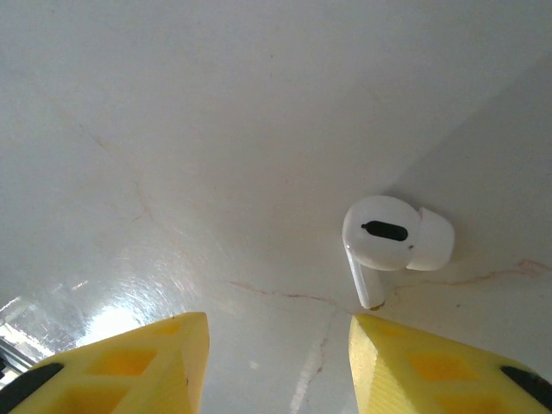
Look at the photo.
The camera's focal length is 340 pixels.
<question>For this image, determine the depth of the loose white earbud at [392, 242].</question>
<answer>76 millimeters.</answer>
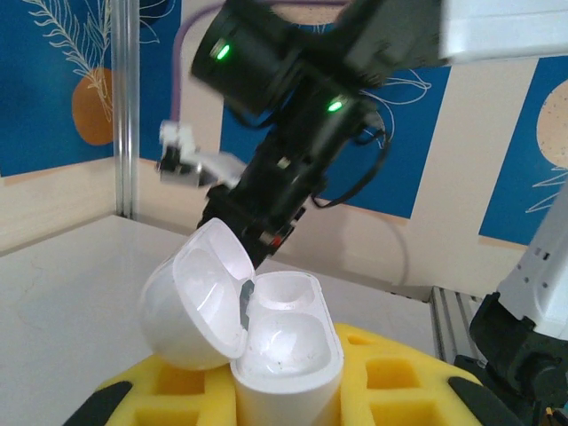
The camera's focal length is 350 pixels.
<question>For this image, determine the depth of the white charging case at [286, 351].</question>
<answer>67 millimeters.</answer>
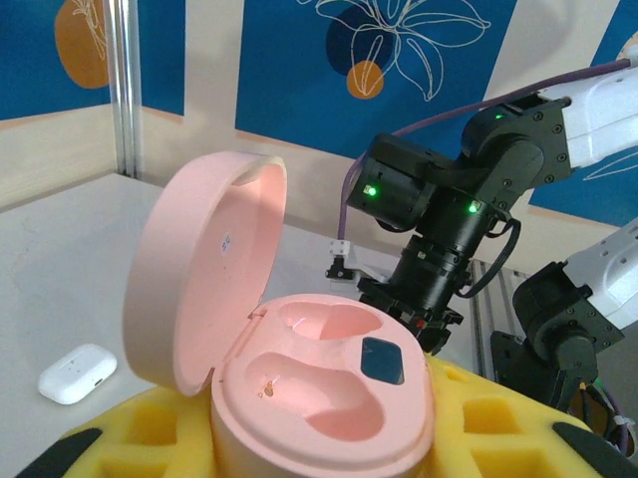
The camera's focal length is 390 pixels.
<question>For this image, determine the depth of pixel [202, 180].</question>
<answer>57 millimeters.</answer>
